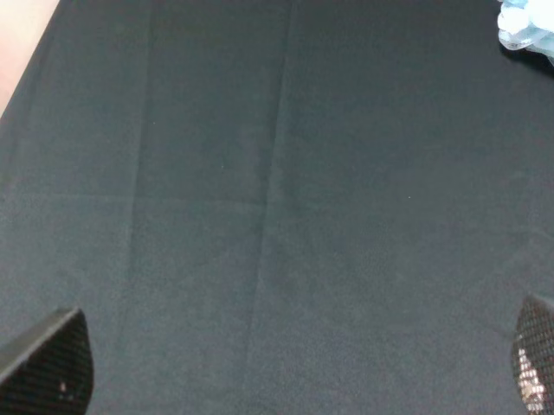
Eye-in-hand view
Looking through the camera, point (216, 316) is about 34.7cm away.
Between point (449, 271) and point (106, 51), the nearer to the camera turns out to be point (449, 271).
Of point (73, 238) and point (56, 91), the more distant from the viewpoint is point (56, 91).
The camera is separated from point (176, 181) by 40.1cm.
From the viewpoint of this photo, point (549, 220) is 38.7cm away.
